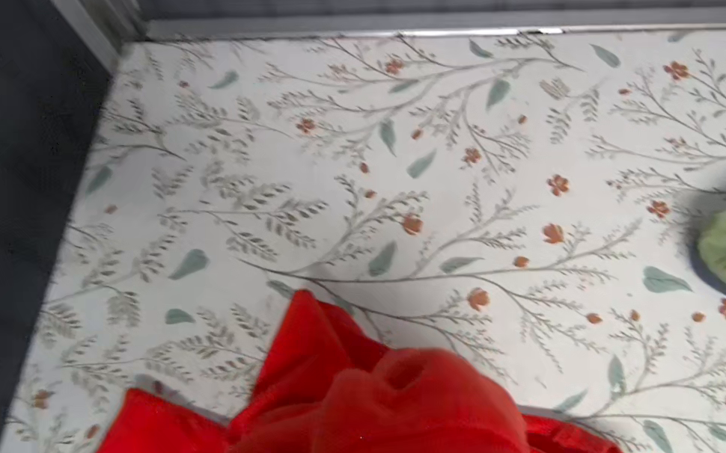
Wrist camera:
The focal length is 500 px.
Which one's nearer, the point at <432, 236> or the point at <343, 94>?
point at <432, 236>
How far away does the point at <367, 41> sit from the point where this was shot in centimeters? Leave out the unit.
46.9
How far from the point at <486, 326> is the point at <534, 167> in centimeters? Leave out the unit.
12.8
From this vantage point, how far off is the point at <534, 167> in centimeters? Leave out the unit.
39.3
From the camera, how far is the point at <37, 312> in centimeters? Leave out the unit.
44.9
